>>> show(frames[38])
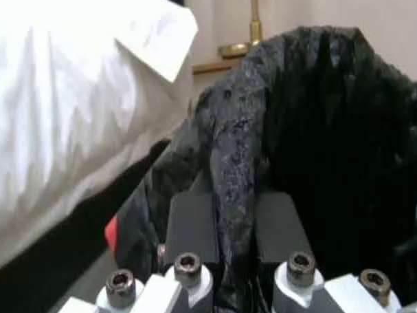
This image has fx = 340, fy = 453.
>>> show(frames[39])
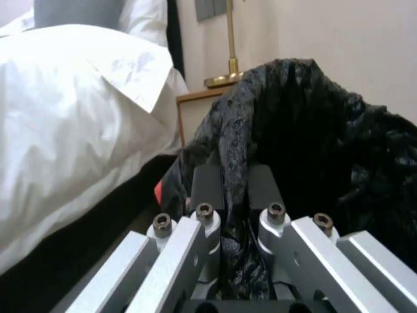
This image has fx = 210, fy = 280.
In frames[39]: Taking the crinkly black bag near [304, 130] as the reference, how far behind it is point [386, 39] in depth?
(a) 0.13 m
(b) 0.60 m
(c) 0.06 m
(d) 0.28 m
b
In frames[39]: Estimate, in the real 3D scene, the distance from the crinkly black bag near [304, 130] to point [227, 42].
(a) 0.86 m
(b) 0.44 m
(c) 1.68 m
a
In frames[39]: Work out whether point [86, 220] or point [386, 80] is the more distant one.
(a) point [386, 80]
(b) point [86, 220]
a
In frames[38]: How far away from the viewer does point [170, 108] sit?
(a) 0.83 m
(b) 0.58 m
a
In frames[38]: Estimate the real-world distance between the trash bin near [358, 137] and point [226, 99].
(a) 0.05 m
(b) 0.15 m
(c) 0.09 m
c
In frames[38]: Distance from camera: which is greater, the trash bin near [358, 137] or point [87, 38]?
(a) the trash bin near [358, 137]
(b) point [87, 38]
b
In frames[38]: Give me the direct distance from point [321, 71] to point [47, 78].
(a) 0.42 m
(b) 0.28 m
a
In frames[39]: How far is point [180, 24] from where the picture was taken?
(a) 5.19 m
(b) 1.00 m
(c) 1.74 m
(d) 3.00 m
b
